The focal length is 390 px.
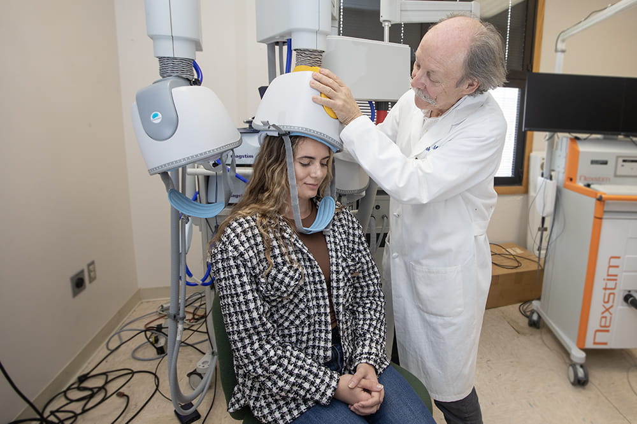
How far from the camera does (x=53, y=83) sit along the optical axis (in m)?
1.82

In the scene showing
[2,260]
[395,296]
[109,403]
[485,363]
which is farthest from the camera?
[485,363]

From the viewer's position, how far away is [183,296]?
3.76 feet

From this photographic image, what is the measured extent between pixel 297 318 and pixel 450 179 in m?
0.55

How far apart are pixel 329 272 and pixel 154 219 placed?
1.87 metres

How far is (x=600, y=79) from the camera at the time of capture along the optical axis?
2.17m

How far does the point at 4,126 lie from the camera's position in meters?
1.51

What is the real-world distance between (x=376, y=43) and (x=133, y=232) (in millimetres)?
2099

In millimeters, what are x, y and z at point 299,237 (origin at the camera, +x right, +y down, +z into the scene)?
(-55, 73, 1106)

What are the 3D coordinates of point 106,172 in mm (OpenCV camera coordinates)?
(-1240, -232, 2273)

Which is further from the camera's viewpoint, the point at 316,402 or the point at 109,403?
the point at 109,403

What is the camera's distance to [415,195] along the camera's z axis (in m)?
1.04

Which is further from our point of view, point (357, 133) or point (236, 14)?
point (236, 14)

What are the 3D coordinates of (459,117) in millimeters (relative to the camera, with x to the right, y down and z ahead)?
(416, -279, 1149)

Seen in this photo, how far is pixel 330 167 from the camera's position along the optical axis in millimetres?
1150

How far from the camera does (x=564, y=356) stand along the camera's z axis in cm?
218

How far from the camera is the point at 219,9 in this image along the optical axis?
7.92 feet

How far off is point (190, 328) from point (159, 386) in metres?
0.56

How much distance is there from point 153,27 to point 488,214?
1052mm

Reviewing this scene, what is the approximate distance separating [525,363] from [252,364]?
1.79 meters

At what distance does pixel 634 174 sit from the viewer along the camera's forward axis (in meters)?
2.12

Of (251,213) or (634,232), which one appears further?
(634,232)

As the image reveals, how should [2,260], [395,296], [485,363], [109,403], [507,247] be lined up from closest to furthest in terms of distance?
[395,296], [2,260], [109,403], [485,363], [507,247]
